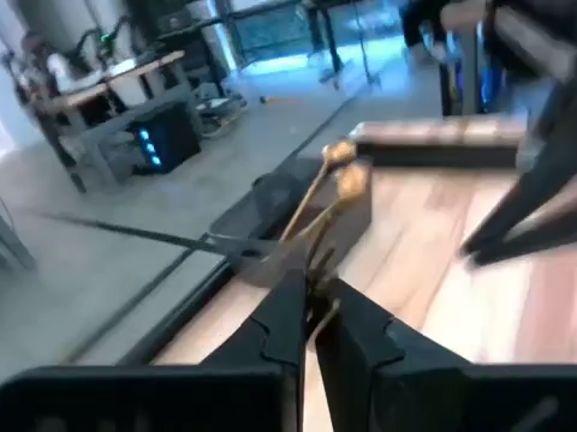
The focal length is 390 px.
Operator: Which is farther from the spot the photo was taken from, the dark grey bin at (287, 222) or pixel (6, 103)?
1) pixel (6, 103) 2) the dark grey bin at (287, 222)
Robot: 1
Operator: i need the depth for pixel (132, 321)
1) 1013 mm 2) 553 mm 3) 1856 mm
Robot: 3
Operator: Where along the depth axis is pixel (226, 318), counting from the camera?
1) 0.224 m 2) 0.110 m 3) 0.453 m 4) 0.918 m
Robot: 3
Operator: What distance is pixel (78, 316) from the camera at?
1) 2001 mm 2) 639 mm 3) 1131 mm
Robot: 1
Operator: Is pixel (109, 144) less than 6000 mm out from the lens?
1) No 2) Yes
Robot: 2
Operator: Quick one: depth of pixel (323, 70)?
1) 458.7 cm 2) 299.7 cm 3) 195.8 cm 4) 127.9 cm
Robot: 1
